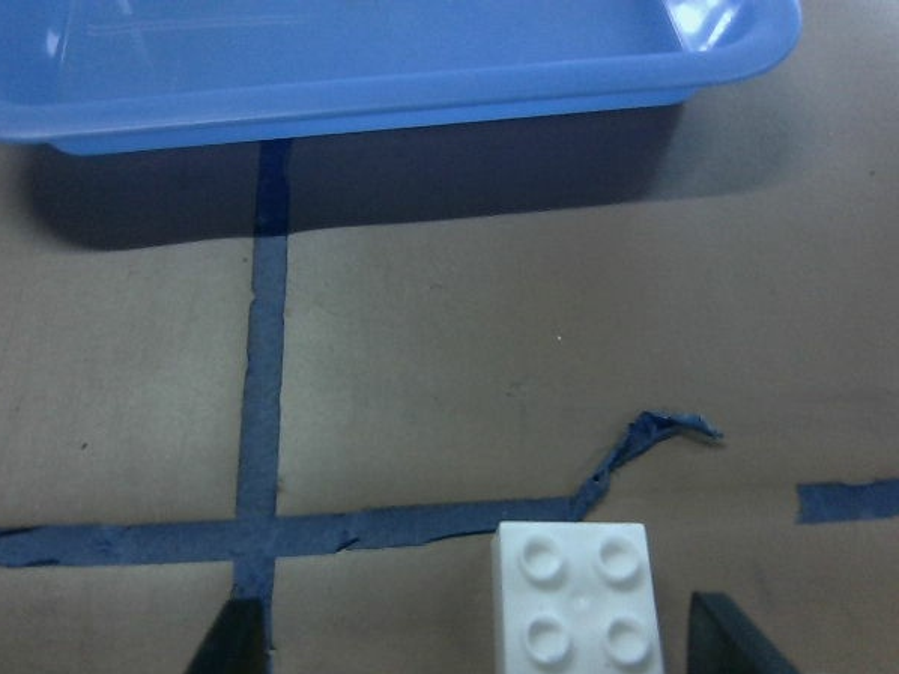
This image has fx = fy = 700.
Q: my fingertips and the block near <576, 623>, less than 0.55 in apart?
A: No
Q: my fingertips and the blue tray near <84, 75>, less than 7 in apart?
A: No
